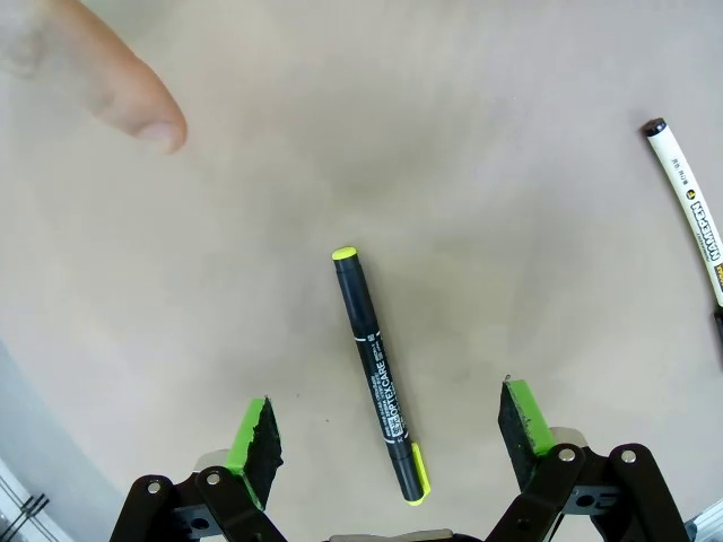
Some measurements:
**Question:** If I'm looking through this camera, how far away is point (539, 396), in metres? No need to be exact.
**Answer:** About 0.16 m from the camera.

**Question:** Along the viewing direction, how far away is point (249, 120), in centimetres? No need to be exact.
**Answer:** Close to 14 cm.

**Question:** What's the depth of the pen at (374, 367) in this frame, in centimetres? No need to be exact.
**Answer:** It's roughly 16 cm from the lens.

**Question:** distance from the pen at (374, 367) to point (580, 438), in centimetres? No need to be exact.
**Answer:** Estimated: 8 cm.

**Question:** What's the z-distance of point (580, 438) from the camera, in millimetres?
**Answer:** It's about 99 mm away.

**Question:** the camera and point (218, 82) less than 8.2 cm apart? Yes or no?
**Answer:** No

